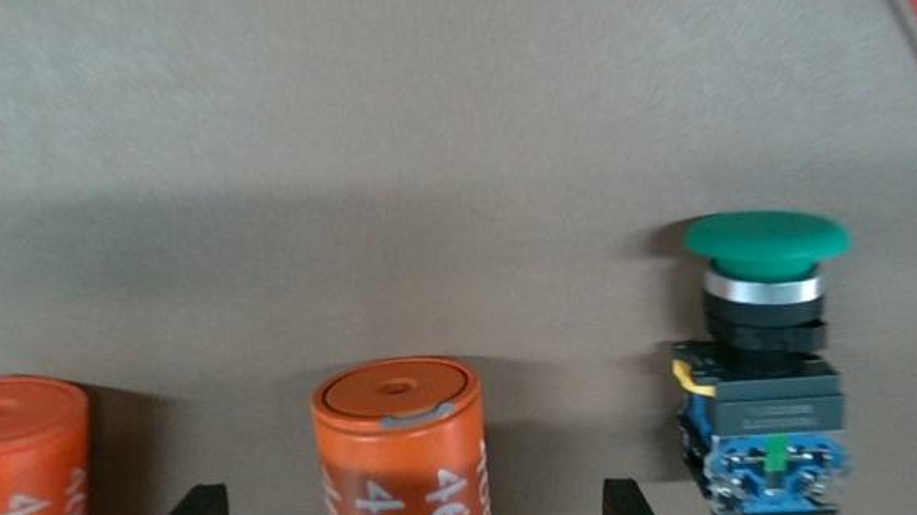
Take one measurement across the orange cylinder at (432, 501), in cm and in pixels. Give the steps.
Actual size: about 4.2 cm
Edge pixels: (328, 511), (490, 496)
Size in pixels = sqrt((490 - 328)^2 + (511 - 496)^2) = 163 px
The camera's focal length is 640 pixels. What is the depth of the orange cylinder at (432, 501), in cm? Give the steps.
Depth = focal length * actual size / size in pixels = 640 * 4.2 / 163 = 16.5 cm
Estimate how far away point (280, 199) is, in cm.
18.3
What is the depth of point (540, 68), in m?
0.174
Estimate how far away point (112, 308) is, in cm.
19.1
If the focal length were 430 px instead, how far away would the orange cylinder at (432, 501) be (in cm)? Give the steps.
Depth = focal length * actual size / size in pixels = 430 * 4.2 / 163 = 11.1 cm
